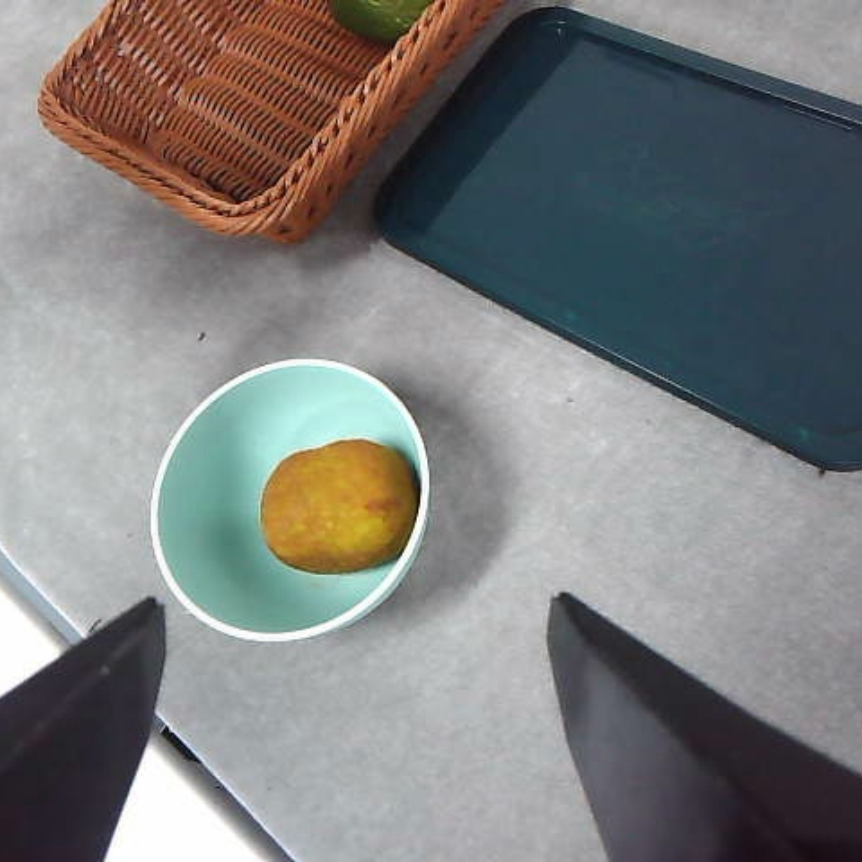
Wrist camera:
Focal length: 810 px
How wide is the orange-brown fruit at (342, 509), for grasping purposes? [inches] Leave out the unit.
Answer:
2.7
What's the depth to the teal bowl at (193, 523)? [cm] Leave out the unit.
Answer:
35.7
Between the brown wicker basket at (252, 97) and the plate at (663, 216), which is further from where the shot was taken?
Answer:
brown wicker basket
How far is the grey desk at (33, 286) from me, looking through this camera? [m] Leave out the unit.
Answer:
0.487
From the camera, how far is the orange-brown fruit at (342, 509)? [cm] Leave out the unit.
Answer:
32.6
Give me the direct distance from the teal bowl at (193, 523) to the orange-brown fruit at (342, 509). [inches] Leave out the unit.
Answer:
2.9
